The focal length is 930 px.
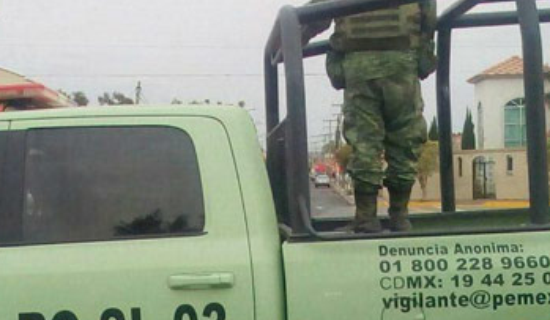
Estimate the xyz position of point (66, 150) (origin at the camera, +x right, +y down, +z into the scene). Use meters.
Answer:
(-0.86, -0.04, 3.79)

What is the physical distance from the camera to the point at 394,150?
15.1 ft

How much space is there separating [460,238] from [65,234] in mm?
1557

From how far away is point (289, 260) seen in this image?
3576 millimetres

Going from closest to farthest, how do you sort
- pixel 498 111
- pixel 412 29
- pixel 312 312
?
pixel 312 312 < pixel 412 29 < pixel 498 111

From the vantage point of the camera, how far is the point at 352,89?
178 inches

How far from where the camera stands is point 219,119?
3.87 meters

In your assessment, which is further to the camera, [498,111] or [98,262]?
[498,111]

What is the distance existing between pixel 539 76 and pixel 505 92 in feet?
19.8

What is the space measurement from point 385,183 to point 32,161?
1.72 m

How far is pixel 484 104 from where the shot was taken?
1128 cm

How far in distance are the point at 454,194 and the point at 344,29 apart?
5.29ft

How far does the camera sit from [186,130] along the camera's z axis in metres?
3.84

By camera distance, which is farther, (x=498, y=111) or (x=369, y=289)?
(x=498, y=111)

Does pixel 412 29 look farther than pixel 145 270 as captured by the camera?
Yes

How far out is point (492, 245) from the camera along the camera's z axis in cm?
364

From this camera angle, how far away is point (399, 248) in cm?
360

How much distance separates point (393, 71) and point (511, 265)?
4.18 ft

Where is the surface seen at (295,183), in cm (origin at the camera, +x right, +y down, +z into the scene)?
(8, 10, 375)

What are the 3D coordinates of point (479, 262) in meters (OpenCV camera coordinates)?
(0.78, 0.39, 3.60)

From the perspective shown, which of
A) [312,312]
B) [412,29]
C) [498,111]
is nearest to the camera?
[312,312]

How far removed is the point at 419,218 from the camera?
5.39m

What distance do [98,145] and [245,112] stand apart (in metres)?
0.63
